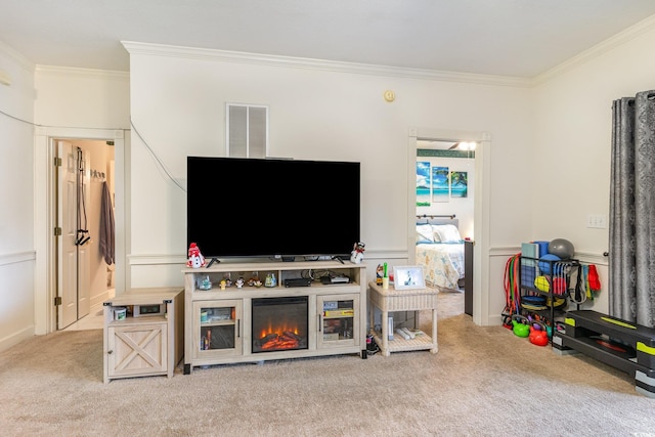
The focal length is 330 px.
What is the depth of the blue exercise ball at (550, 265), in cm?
319.3
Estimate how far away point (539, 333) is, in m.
3.15
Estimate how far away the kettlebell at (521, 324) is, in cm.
339.5
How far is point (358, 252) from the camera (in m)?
2.92
